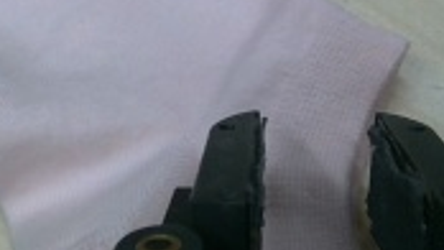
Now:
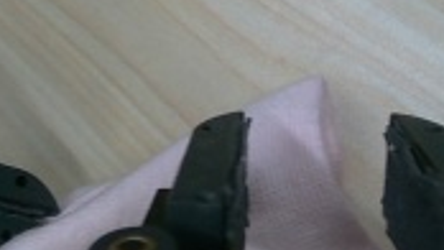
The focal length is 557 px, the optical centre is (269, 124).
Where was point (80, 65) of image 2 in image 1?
out of view
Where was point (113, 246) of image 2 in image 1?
on the gripper
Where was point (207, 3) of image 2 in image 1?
out of view
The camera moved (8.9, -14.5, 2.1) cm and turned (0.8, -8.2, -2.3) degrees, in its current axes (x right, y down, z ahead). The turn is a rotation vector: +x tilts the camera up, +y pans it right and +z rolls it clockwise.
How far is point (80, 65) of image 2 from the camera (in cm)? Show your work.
In image 1: out of view, so can't triangulate
Estimated depth ≈ 16.7 cm
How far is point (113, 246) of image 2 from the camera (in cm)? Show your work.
In image 1: it moves with the camera, so can't triangulate
Estimated depth ≈ 6.7 cm
